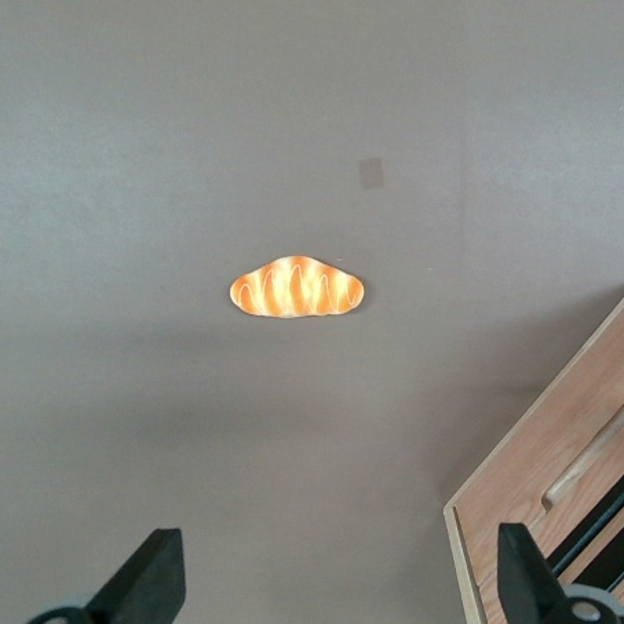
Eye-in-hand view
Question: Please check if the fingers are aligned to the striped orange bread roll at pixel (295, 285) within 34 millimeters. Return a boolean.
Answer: false

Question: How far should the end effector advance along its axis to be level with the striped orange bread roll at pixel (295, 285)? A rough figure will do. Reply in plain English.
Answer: 394 millimeters along the approach axis.

